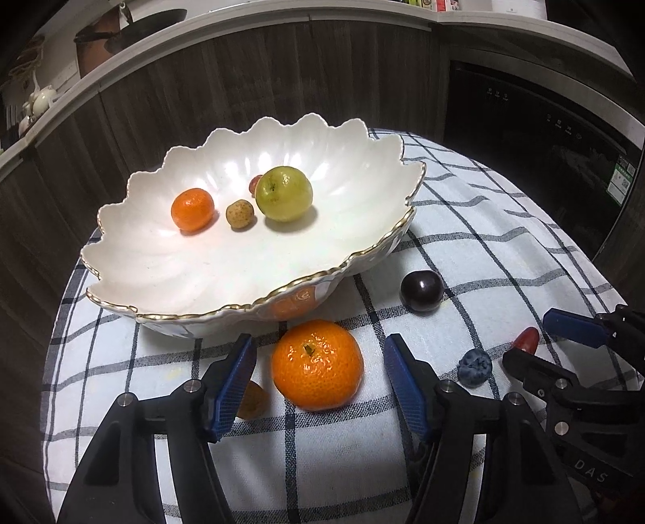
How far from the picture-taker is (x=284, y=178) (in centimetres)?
18.3

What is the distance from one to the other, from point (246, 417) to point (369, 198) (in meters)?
0.187

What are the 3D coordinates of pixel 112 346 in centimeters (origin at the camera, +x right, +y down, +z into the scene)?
(-17.3, 6.0, 14.6)

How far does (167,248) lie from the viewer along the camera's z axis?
0.681 feet

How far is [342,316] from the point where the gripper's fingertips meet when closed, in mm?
32

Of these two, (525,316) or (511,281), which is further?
(511,281)

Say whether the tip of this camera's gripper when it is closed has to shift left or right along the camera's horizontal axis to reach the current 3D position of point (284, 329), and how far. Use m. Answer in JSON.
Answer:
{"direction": "left", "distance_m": 0.023}

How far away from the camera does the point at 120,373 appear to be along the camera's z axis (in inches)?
5.18

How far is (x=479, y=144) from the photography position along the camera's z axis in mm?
508

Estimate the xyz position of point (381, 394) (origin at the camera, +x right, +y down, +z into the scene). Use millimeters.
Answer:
(34, 65, 122)

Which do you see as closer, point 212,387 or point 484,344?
point 212,387

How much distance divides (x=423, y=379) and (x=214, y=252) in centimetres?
18.5

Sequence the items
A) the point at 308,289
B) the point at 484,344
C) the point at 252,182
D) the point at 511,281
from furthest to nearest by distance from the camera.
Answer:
the point at 252,182
the point at 511,281
the point at 484,344
the point at 308,289

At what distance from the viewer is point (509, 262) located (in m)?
0.164

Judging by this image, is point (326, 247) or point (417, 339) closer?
point (417, 339)

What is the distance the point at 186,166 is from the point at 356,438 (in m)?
0.314

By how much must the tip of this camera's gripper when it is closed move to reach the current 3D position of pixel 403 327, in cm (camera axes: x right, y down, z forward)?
(5.3, -0.2, 1.7)

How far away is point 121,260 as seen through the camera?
0.157 m

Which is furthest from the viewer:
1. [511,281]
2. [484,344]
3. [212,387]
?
[511,281]

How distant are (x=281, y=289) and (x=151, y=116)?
2.316ft

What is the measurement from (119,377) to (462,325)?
0.816ft

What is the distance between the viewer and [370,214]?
0.632 ft

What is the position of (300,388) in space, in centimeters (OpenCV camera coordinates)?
(-0.9, 5.1, 10.3)

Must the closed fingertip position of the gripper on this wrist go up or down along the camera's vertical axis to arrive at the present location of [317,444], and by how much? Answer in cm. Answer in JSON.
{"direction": "down", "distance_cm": 5.3}

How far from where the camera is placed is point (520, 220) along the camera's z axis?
0.190m

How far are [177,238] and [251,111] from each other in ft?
1.654

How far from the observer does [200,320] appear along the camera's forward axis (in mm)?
92
